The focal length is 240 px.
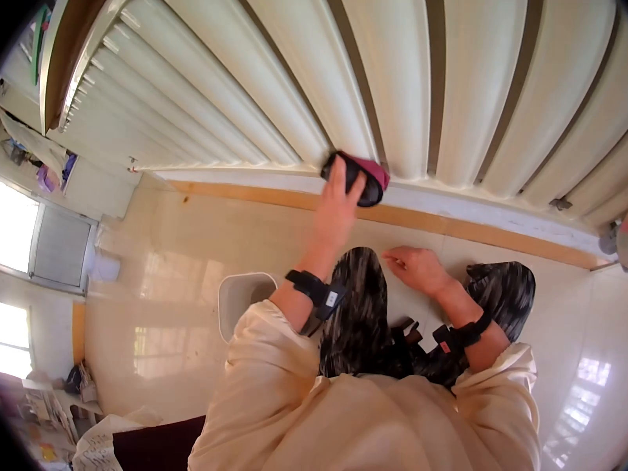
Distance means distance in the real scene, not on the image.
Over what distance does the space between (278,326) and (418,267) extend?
0.784ft

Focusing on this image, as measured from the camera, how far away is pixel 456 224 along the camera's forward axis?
0.72m

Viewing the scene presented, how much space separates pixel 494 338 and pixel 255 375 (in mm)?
360

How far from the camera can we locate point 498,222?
0.54 metres

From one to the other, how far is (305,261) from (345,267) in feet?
0.67

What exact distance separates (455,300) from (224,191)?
3.391 feet

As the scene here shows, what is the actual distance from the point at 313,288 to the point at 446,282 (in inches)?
8.64

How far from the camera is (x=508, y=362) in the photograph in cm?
24.0

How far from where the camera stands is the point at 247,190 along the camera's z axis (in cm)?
97.5

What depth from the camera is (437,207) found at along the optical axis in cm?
63.3

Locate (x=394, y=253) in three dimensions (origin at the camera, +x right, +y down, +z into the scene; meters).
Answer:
(0.148, 0.032, 0.427)

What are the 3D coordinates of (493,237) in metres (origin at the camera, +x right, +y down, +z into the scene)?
(0.612, 0.004, 0.663)

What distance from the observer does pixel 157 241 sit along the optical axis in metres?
1.71

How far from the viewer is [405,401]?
276 mm

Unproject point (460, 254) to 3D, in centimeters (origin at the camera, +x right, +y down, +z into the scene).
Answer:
(54.8, 7.0, 78.6)

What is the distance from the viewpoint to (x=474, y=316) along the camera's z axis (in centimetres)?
30.3

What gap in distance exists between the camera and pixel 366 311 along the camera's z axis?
0.53m

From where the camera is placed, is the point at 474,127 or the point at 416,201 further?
the point at 416,201

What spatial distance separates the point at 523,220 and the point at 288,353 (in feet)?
2.19
